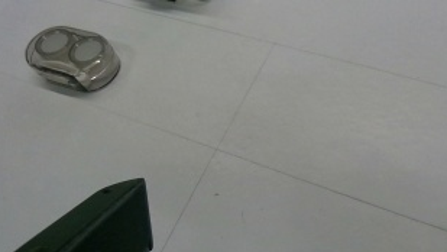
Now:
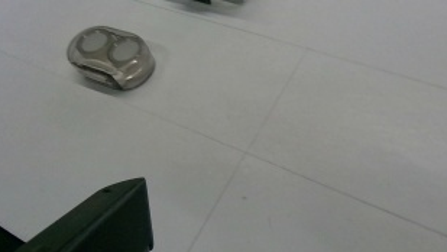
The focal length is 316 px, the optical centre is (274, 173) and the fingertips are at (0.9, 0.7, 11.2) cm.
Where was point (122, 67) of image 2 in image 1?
[85, 68]
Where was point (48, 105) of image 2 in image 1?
[7, 109]
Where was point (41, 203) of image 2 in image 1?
[4, 211]
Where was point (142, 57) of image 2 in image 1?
[106, 57]
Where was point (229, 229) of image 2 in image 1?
[202, 226]
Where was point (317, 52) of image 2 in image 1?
[284, 47]
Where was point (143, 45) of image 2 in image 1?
[107, 45]
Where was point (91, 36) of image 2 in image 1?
[51, 37]
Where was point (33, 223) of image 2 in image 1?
out of view
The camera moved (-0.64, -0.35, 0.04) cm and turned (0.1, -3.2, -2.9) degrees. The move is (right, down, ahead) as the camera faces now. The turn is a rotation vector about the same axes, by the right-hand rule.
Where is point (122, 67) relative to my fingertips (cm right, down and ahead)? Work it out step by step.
Same point in image 1: (85, 68)
Lens distortion: small
Without the rotation = (85, 68) rotated by (-0.1, 3.2, 2.9) degrees = (114, 63)
Parallax in x = 114 - 122 = -8 px, too small to triangulate
Estimated depth ≈ 22.0 cm
Right of the camera = (x - centre x) · depth / focal length = (122 - 274) · 22.0 / 316 = -10.6 cm
Down from the camera = (y - centre y) · depth / focal length = (67 - 173) · 22.0 / 316 = -7.4 cm
From the fingertips = (right, down, depth) - fingertips = (-10.6, -7.4, 22.0) - (0.9, 0.7, 11.2) = (-11.5, -8.1, 10.8) cm
Would closing now pinch that exact spot? no
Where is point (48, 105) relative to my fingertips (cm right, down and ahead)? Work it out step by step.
Same point in image 1: (7, 109)
Lens distortion: small
Without the rotation = (7, 109) rotated by (-0.1, 3.2, 2.9) degrees = (39, 100)
Parallax in x = 39 - 48 = -9 px, too small to triangulate
Estimated depth ≈ 23.5 cm
Right of the camera ≈ -17.0 cm
Down from the camera ≈ -5.1 cm
From the fingertips = (right, down, depth) - fingertips = (-17.0, -5.1, 23.5) - (0.9, 0.7, 11.2) = (-17.9, -5.8, 12.3) cm
Would closing now pinch that exact spot? no
